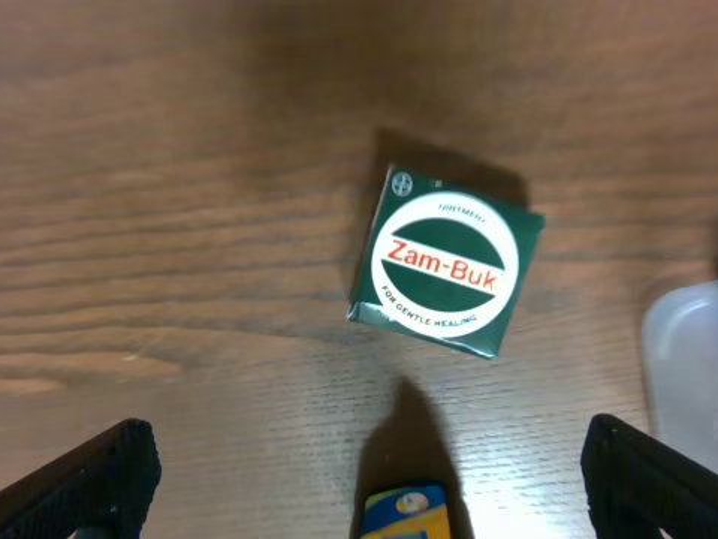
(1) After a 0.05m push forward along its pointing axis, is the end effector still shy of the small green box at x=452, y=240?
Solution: yep
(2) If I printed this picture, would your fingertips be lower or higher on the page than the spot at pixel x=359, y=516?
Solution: higher
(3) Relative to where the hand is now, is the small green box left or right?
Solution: right
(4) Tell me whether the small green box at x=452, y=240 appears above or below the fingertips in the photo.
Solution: above
